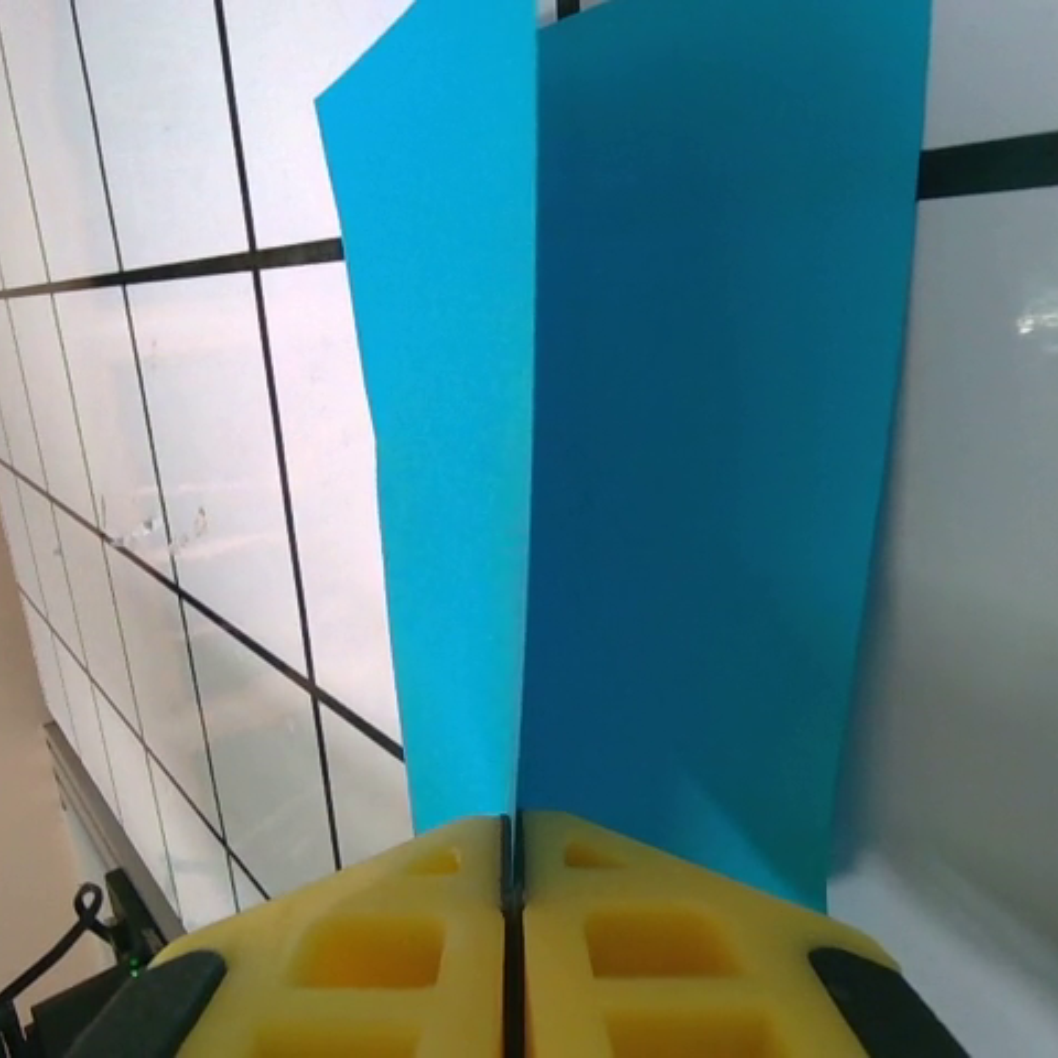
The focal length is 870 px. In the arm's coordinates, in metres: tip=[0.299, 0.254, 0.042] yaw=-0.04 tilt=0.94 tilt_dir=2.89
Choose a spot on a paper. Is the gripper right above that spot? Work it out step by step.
Paper: pixel (673, 441)
Going straight down, the gripper lands at: (676, 778)
Offset right in the image ≈ -0.002 m
Offset up in the image ≈ 0.042 m
Image right, in the arm's axes = (cos(yaw), sin(yaw)) = (cos(-0.04), sin(-0.04)) = (0.999, -0.040)
Image up, in the arm's axes = (-sin(yaw), cos(yaw)) = (0.040, 0.999)
Move = offset right * image right + offset up * image up = -0.002 * (0.999, -0.040) + 0.042 * (0.040, 0.999) = (0.000, 0.042) m
Goal = tip + move = (0.299, 0.254) + (0.000, 0.042) = (0.299, 0.296) m
Length of the move = sqrt(0.000^2 + 0.042^2) = 0.042 m
Lined up (within 0.02 m)? 0.042 >= 0.02, so no
